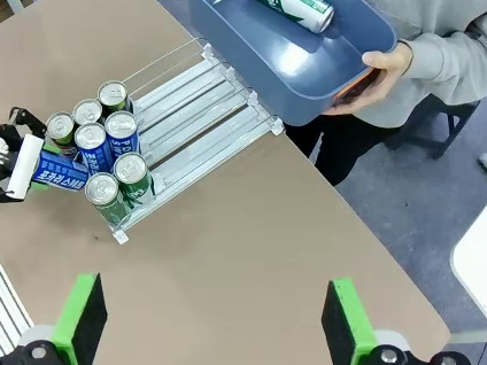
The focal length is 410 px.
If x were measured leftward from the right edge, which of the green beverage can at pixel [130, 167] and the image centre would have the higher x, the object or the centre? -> the object
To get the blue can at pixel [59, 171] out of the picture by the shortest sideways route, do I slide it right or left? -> left
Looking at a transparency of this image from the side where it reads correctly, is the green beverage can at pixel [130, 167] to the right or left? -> left
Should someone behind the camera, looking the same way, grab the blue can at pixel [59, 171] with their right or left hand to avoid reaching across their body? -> left
